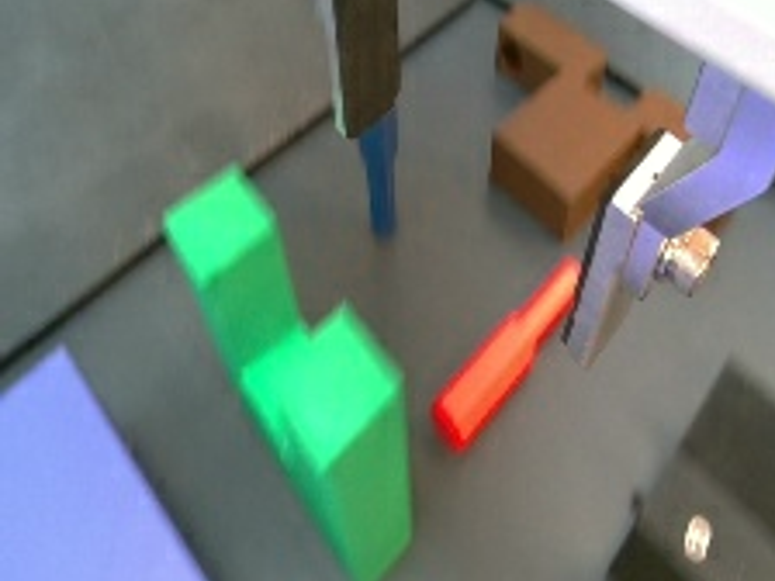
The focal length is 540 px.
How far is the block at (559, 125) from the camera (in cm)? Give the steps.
True span ≈ 10.0 cm
Endpoints: (511, 195), (604, 62)
Span in the image = √((604 − 511)² + (195 − 62)²) = 162 px
Distance from the camera = focal length × true span / span in the image = 540 × 10.0 / 162 = 33.3 cm
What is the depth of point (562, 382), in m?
0.280
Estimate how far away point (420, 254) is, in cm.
32.0
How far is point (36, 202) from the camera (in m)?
0.284
